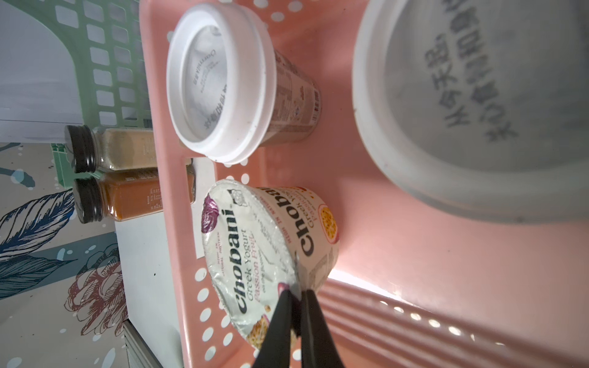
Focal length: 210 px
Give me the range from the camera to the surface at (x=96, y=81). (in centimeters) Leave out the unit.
21.7

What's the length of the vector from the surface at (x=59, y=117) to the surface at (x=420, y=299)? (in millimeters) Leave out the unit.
389

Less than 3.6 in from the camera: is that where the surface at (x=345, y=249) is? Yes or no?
no

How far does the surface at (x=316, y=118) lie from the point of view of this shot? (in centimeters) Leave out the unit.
13.9

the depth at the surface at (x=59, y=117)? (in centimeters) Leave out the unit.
23.7

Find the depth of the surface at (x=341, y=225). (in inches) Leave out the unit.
5.9

